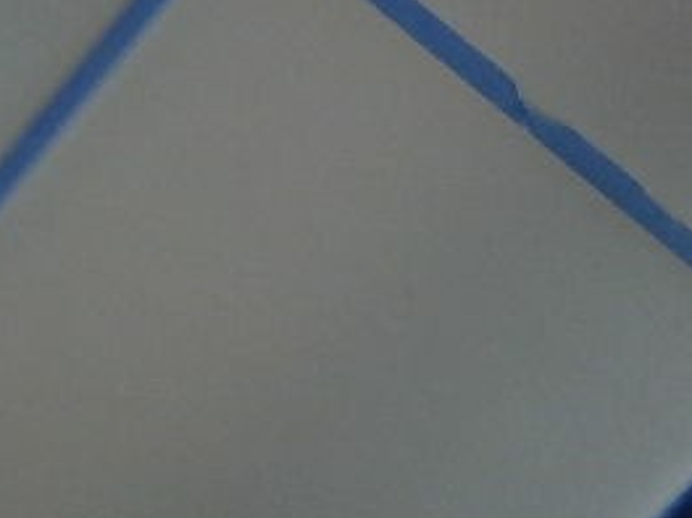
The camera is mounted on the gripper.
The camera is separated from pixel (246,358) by 408 millimeters.
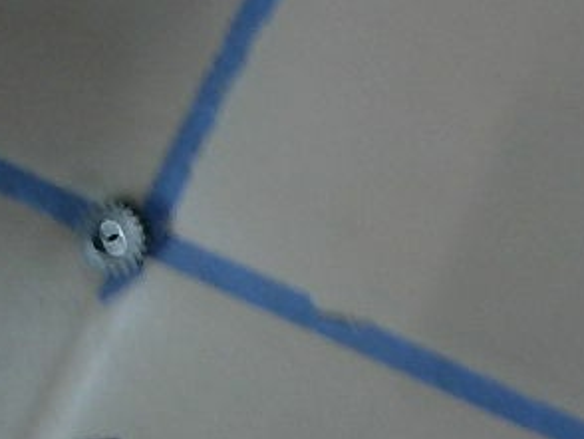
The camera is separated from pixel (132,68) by 278 millimeters.
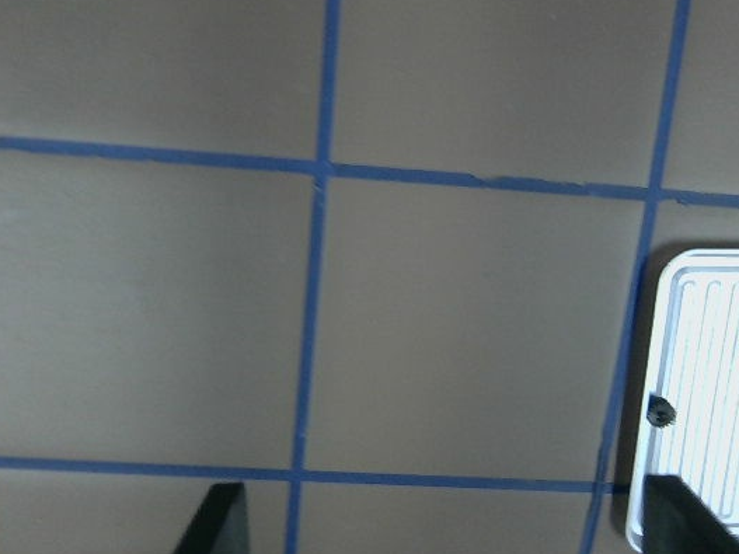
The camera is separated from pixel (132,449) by 505 millimeters.
